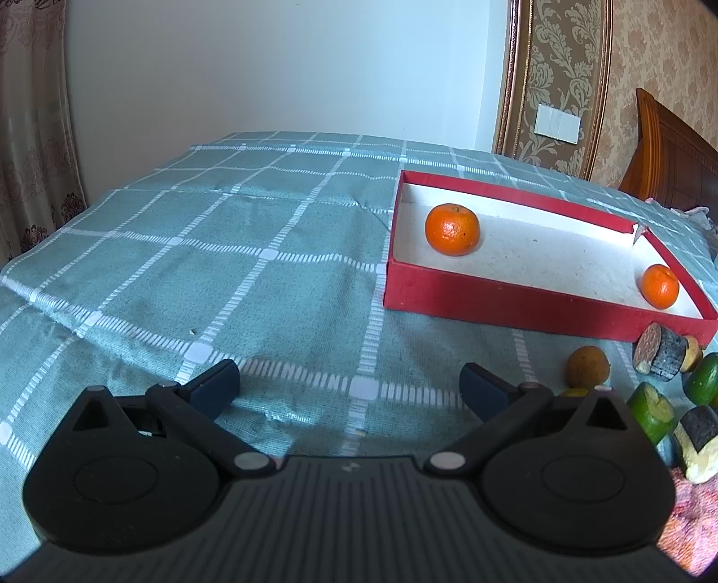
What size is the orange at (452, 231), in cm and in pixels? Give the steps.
Physical size ≈ 4.1 cm
Edge pixels: (452, 203), (452, 256)
Size in the image = 256 − 203 = 53 px
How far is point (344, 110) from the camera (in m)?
0.787
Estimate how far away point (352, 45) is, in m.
0.686
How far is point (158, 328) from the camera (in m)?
0.174
